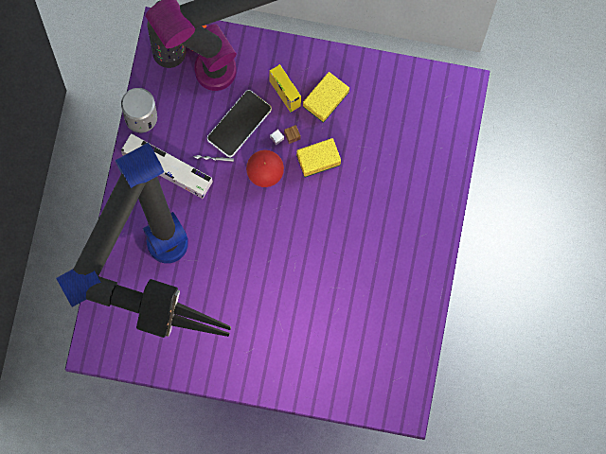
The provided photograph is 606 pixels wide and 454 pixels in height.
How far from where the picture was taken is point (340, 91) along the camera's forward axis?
431.4 cm

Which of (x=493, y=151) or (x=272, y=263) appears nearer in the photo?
(x=272, y=263)

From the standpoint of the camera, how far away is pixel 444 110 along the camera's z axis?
4341 mm

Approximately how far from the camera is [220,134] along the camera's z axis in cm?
431.1

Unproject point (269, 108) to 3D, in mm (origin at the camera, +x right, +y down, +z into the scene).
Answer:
(-76, -268, 4327)

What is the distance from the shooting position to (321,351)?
4.209m

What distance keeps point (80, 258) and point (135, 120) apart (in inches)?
18.51

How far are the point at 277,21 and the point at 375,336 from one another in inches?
53.07

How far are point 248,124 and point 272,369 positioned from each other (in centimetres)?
55.8

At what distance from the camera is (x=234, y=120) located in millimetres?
4319

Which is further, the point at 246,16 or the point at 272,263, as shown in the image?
the point at 246,16

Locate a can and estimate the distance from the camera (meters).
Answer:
[139,110], 4.216 meters

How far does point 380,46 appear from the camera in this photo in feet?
17.264

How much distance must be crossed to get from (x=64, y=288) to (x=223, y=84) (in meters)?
0.709

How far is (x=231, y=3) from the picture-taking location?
12.769ft

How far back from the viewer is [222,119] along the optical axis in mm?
4319

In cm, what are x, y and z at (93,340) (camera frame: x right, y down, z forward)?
(-46.0, 24.8, 420.8)

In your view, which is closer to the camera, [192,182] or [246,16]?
[192,182]
